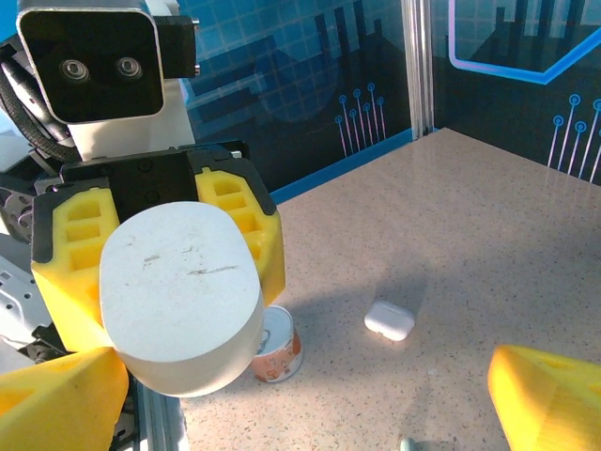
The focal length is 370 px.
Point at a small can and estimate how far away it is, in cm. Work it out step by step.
Position in the image: (278, 357)
Edges: (271, 381), (289, 312)
Span in pixels = √((289 − 271)² + (381 − 312)²) = 71 px
Actual span ≈ 8.5 cm
Depth = focal length × actual span ÷ span in pixels = 370 × 8.5 ÷ 71 = 44.3 cm
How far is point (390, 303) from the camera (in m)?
0.481
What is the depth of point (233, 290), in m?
0.098
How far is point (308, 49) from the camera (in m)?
0.716
